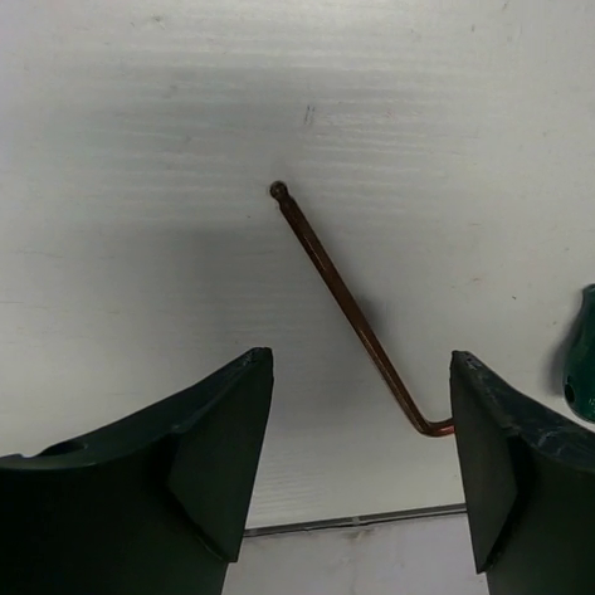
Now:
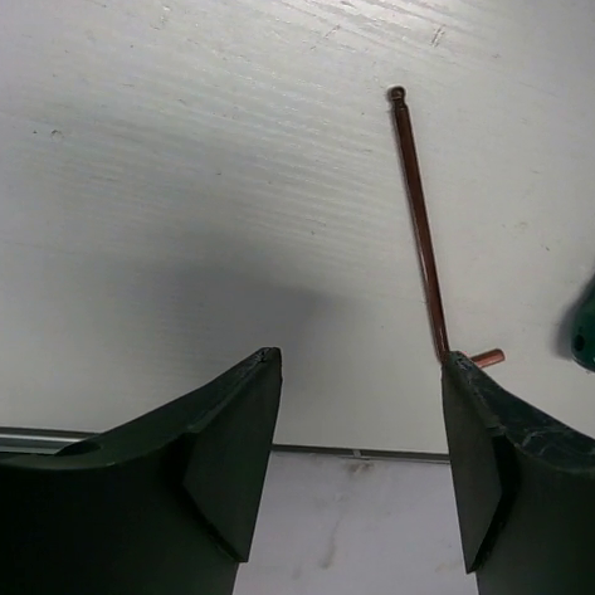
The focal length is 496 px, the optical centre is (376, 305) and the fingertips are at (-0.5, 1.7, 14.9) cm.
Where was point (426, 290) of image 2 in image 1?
[380, 370]
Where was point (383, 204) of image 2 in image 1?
[304, 298]
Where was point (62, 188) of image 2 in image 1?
out of view
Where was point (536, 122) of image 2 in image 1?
[462, 172]
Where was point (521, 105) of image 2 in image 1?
[436, 159]
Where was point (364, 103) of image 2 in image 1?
[247, 206]
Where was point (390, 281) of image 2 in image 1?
[340, 368]
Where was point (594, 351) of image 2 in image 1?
[588, 401]
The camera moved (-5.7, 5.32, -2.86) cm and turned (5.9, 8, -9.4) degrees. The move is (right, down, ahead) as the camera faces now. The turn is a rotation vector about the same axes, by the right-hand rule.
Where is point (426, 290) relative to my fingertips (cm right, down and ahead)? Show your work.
Match in image 1: (380, 370)
Lens distortion: small
With the camera's turn undone = (380, 370) rotated by (-5.9, -8, 9.4) degrees = (295, 418)
Shift in x = 295 - 426 = -131 px
Pixels from centre = 295 - 376 = -81 px
Depth = (focal length · move right - pixels from centre · move ahead) / shift = (496 · (-5.7) - (-81) · (-2.86)) / (-131) = (-2827.2 - 231.66) / (-131) = -3058.86 / (-131) = 23.4 cm
Right of the camera = (x - centre x) · depth / focal length = (426 - 376) · 23.4 / 496 = 2.4 cm
Down from the camera = (y - centre y) · depth / focal length = (290 - 305) · 23.4 / 496 = -0.7 cm
Offset = (right, down, depth) - fingertips = (2.4, -0.7, 23.4) - (-0.5, 1.7, 14.9) = (2.9, -2.4, 8.5) cm
Is that point where the fingertips would close? no
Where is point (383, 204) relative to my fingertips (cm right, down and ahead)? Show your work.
Match in image 1: (304, 298)
Lens distortion: small
With the camera's turn undone = (304, 298) rotated by (-5.9, -8, 9.4) degrees = (229, 332)
Shift in x = 229 - 383 = -154 px
Pixels from centre = 229 - 376 = -147 px
Depth = (focal length · move right - pixels from centre · move ahead) / shift = (496 · (-5.7) - (-147) · (-2.86)) / (-154) = (-2827.2 - 420.42) / (-154) = -3247.62 / (-154) = 21.1 cm
Right of the camera = (x - centre x) · depth / focal length = (383 - 376) · 21.1 / 496 = 0.3 cm
Down from the camera = (y - centre y) · depth / focal length = (204 - 305) · 21.1 / 496 = -4.3 cm
Offset = (right, down, depth) - fingertips = (0.3, -4.3, 21.1) - (-0.5, 1.7, 14.9) = (0.8, -6.0, 6.2) cm
Is that point where the fingertips would close? no
